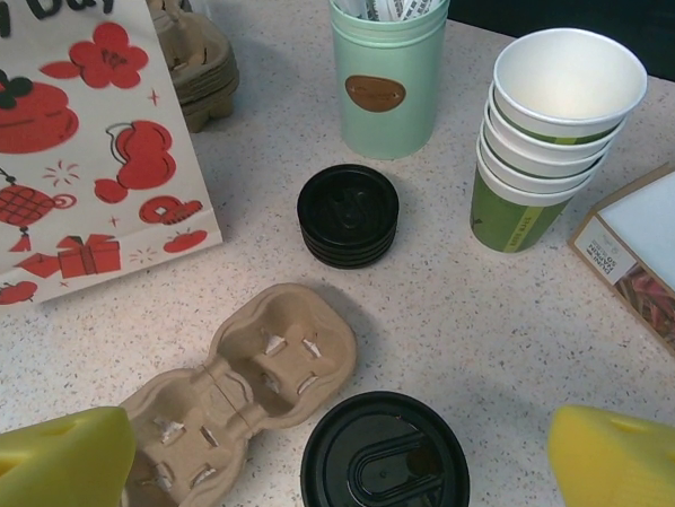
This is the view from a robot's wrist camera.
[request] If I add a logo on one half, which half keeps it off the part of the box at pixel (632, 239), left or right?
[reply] left
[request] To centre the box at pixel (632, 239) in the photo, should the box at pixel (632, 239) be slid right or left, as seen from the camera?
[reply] left
